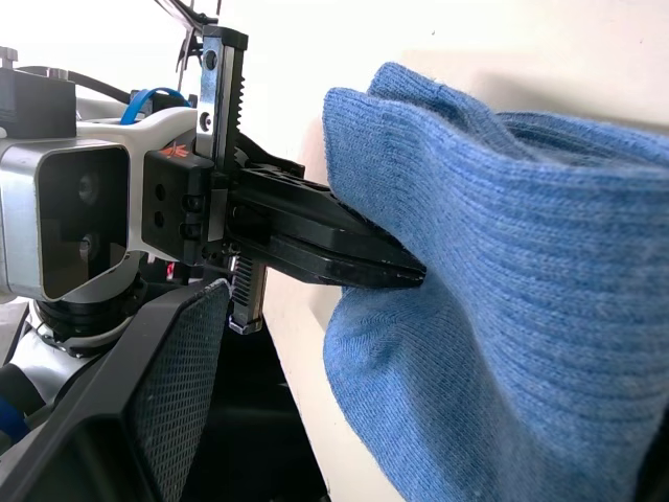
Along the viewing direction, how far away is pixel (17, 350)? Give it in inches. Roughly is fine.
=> 12 inches.
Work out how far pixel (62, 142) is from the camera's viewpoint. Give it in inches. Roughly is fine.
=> 5 inches.
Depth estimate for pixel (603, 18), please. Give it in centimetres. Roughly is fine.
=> 9 centimetres.
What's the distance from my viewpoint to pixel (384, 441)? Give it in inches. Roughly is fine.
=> 4 inches.
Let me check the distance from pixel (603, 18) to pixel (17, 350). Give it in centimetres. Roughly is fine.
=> 38 centimetres.
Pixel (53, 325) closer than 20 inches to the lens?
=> Yes.
